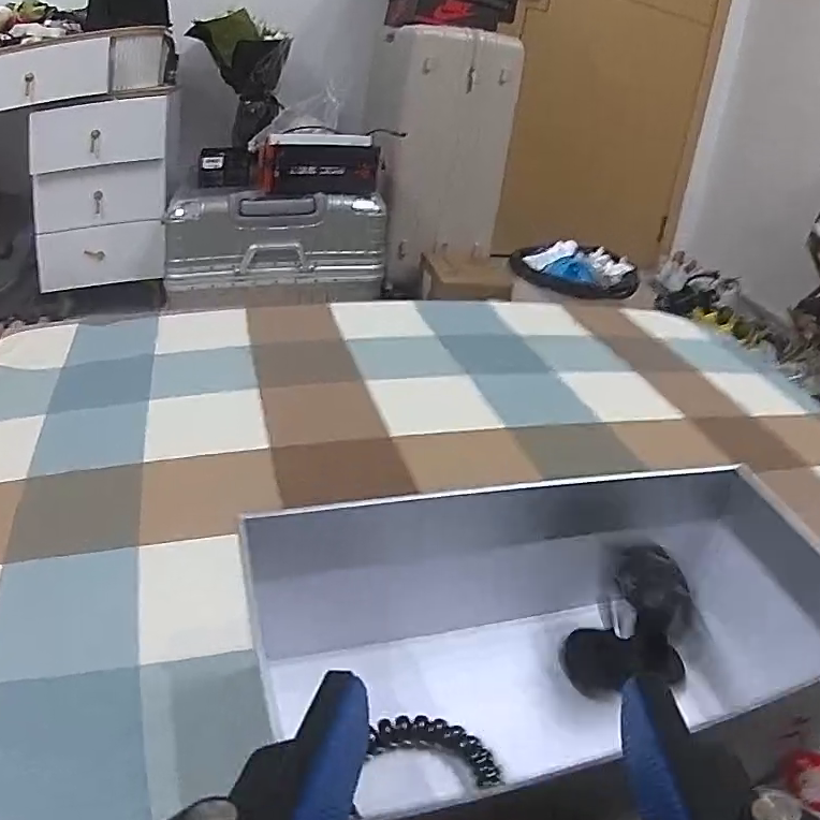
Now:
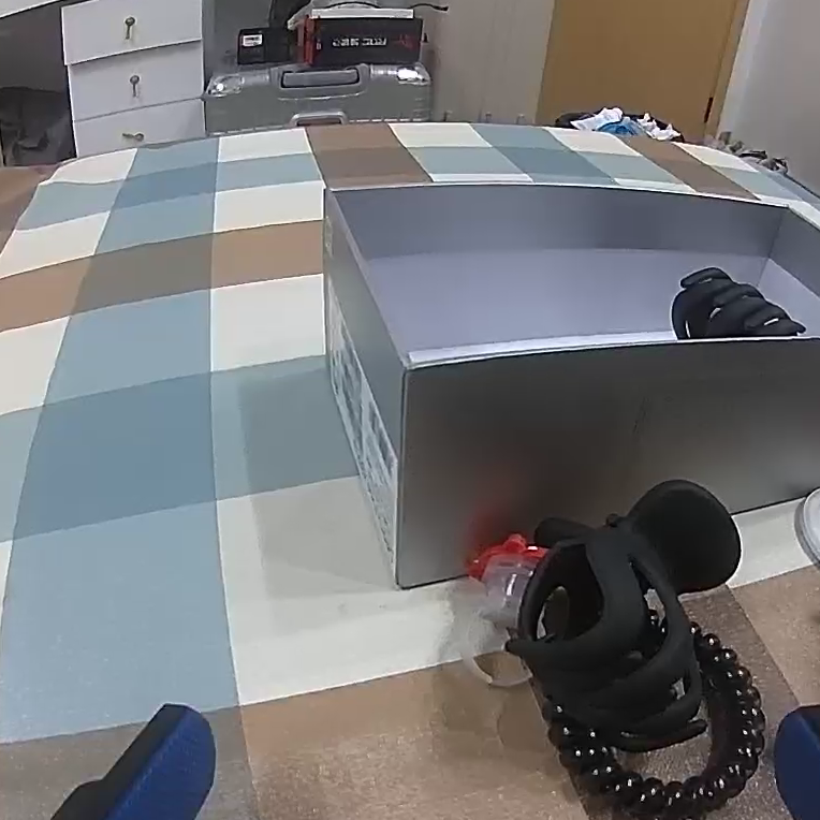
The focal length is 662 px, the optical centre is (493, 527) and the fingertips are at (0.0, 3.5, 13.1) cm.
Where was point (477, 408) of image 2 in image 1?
out of view
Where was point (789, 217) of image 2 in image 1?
[739, 477]
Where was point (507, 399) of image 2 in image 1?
out of view
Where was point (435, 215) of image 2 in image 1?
[343, 530]
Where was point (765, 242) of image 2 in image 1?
[714, 504]
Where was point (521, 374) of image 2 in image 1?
[440, 817]
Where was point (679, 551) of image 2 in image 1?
out of view
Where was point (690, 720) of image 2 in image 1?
out of view
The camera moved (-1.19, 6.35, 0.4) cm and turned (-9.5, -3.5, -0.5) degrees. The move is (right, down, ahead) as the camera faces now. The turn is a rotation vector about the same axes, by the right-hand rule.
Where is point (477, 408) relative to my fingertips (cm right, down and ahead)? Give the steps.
Match in image 1: out of view, so can't triangulate
Estimated depth ≈ 11.9 cm
Right of the camera = (x - centre x) · depth / focal length = (477 - 493) · 11.9 / 662 = -0.3 cm
Down from the camera = (y - centre y) · depth / focal length = (408 - 527) · 11.9 / 662 = -2.1 cm
From the fingertips = (right, down, depth) - fingertips = (-0.3, -2.1, 11.9) - (0.0, 3.5, 13.1) = (-0.3, -5.6, -1.2) cm
Between the fingers? no
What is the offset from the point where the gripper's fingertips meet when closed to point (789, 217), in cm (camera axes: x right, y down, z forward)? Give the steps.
Match in image 1: (739, 477)
Lens distortion: too large to triangulate
Estimated depth ≈ 21.9 cm
Right of the camera ≈ 11.5 cm
Down from the camera ≈ -12.1 cm
From the fingertips = (right, down, depth) - fingertips = (11.5, -12.1, 21.9) - (0.0, 3.5, 13.1) = (11.5, -15.6, 8.8) cm
Between the fingers? no
